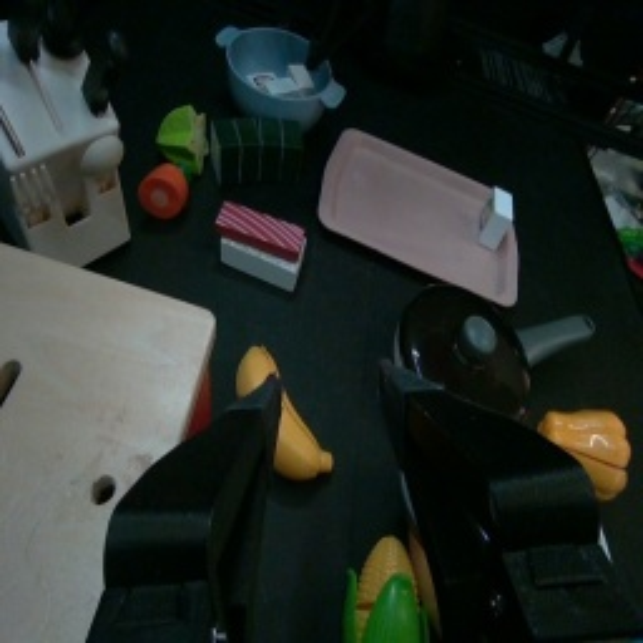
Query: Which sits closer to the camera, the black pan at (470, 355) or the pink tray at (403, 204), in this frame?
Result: The black pan
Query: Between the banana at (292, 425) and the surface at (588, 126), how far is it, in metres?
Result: 0.648 m
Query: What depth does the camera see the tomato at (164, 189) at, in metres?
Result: 0.348 m
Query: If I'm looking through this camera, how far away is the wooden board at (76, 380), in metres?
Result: 0.187 m
